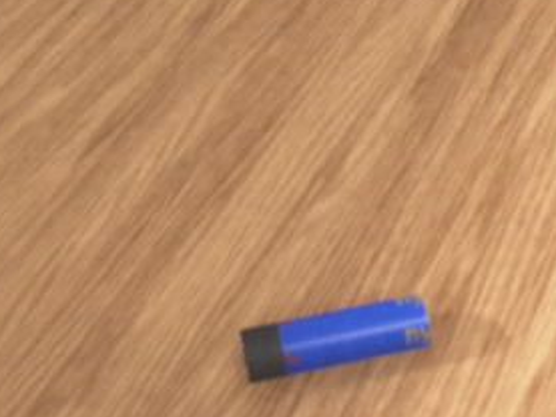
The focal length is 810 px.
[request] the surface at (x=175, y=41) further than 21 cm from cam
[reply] yes
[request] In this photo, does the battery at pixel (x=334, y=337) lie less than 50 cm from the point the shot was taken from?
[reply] yes
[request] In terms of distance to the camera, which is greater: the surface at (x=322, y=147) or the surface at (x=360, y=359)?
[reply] Between the surface at (x=322, y=147) and the surface at (x=360, y=359), the one lying at greater depth is the surface at (x=322, y=147).
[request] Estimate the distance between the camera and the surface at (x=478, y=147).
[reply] The surface at (x=478, y=147) lies at roughly 37.3 cm from the camera.
